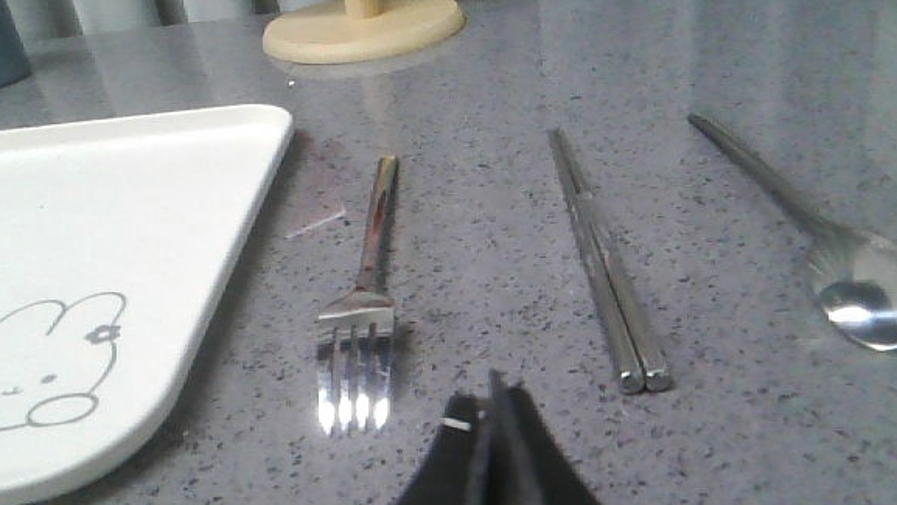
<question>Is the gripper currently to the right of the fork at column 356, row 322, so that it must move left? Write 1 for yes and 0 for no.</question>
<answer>1</answer>
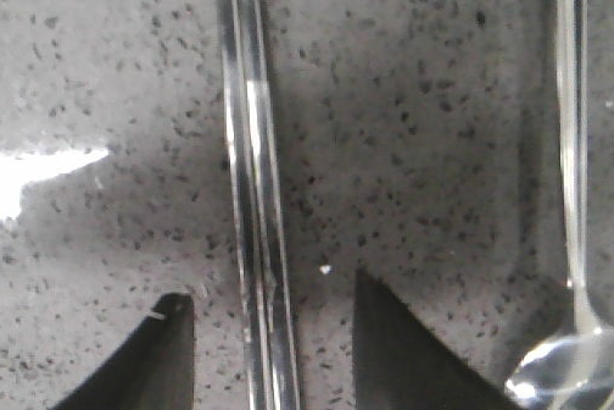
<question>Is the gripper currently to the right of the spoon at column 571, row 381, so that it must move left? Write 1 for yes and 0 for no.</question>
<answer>0</answer>
